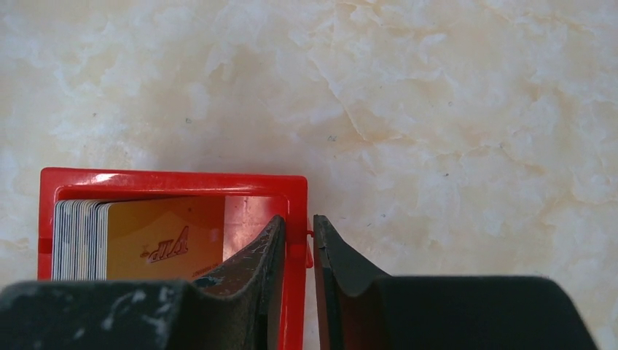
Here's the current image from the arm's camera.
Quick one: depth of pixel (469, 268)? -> Maybe 0.230 m.
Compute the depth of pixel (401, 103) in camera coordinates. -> Estimated at 0.225 m.
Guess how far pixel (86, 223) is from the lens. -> It's roughly 0.134 m from the lens.
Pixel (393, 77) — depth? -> The depth is 0.224 m.
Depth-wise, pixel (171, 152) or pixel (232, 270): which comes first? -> Pixel (232, 270) is nearer.
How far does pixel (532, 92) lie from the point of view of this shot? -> It's about 0.230 m away.
